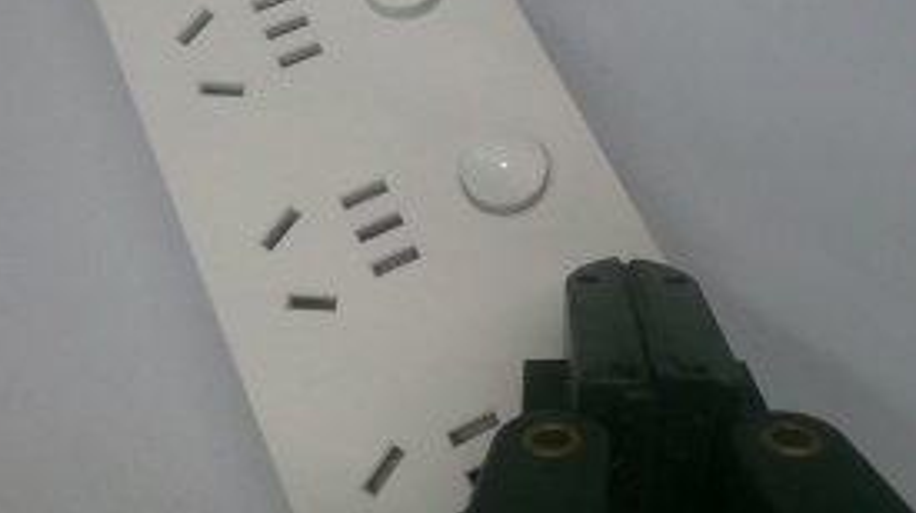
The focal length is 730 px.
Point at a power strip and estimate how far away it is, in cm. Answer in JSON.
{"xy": [324, 161], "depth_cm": 11.6}
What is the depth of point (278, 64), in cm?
12.1
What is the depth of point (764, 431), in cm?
7.0
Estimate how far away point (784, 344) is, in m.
0.14
